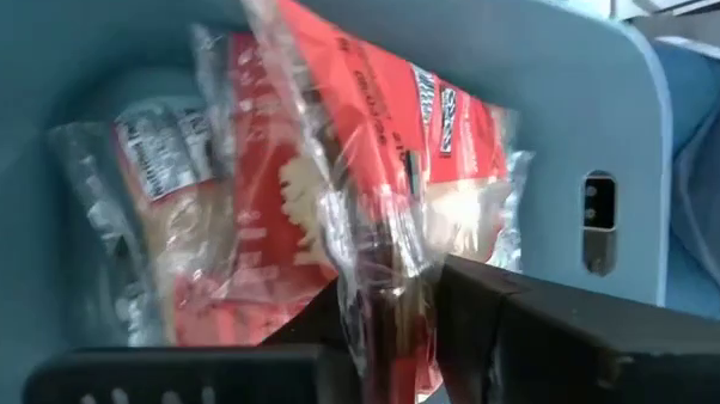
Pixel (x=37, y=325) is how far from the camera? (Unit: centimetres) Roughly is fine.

Approx. 12 centimetres.

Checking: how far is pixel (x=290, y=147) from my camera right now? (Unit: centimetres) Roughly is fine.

Approx. 13 centimetres.

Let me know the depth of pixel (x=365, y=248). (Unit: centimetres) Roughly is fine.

Approx. 8 centimetres.

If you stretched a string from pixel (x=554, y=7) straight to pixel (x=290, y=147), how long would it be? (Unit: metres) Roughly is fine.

Approx. 0.11 metres.

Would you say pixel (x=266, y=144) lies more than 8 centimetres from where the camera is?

Yes.

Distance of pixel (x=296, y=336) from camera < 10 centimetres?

Yes.

